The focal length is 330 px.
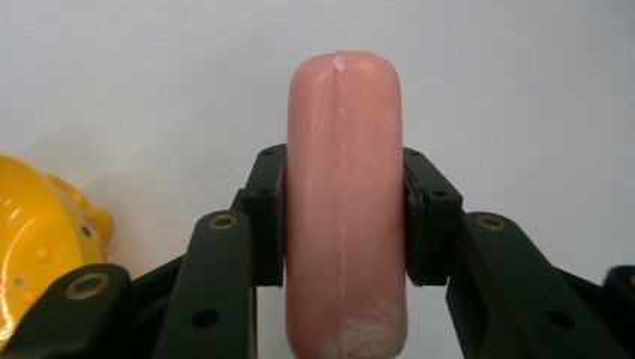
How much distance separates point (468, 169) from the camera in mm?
221

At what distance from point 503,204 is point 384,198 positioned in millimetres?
172

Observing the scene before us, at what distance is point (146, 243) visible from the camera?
19.7 centimetres

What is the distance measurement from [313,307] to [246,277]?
0.085ft

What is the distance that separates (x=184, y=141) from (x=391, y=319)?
18.5cm

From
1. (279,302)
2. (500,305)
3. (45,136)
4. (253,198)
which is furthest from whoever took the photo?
(45,136)

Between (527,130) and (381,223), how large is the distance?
208 mm

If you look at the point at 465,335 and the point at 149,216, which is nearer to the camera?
the point at 465,335

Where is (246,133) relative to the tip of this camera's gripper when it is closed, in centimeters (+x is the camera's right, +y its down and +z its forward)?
(-5.3, -2.7, 11.4)

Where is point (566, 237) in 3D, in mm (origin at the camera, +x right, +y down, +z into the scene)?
(163, 38, 211)

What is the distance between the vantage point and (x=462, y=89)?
0.239m

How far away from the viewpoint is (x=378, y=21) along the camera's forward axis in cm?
25.3

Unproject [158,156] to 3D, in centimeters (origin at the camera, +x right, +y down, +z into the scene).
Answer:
(-10.5, -1.6, 21.3)

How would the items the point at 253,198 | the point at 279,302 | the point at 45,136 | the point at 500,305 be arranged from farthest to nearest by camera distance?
the point at 45,136 > the point at 279,302 > the point at 253,198 > the point at 500,305

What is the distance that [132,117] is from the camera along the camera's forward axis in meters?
0.221

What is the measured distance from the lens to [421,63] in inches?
9.58

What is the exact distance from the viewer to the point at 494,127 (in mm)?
231

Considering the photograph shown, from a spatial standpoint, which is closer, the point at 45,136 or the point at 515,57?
the point at 45,136

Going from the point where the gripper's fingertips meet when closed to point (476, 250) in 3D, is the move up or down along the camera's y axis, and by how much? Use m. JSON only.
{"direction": "down", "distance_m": 0.019}

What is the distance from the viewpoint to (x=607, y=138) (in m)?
0.233

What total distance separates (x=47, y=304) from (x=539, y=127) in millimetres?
279

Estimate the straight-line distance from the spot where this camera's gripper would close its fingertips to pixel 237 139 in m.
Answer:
0.129

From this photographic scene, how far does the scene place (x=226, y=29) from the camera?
24.5 cm

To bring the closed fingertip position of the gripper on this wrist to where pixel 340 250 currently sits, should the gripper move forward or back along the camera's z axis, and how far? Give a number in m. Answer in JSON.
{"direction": "back", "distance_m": 0.029}

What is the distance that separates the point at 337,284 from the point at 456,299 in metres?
0.028

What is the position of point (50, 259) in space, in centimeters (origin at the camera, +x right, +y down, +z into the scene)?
(-13.9, 4.2, 16.8)

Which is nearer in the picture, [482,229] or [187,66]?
[482,229]
